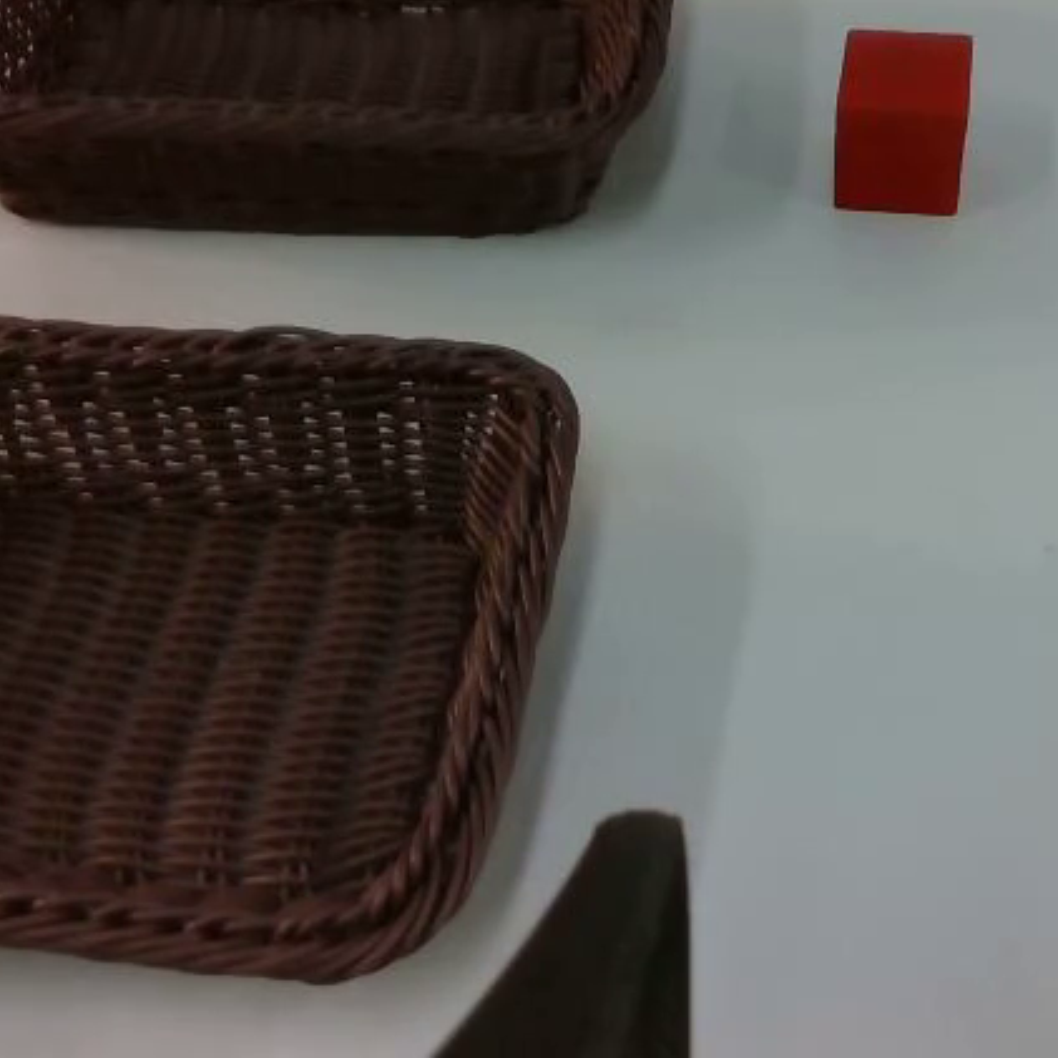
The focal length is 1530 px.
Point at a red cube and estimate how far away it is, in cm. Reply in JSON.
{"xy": [903, 79], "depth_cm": 57.2}
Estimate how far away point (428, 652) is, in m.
0.46
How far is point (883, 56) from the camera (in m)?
0.58
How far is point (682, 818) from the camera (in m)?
0.43
